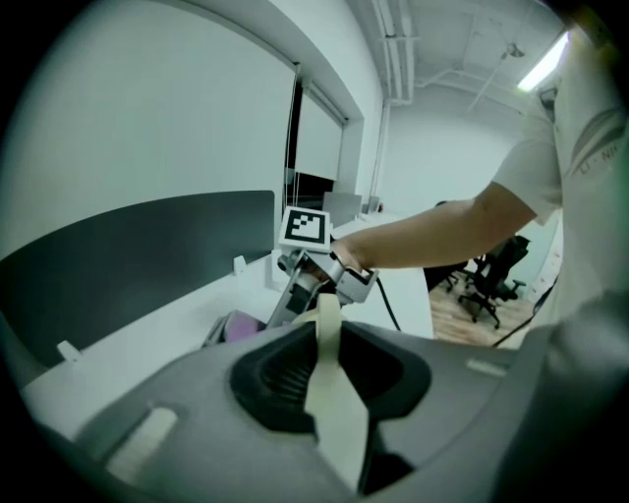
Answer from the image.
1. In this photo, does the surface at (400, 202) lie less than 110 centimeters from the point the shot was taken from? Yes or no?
No
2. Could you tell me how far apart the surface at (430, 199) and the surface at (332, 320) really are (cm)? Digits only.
278.7
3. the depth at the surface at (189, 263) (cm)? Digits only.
30.1
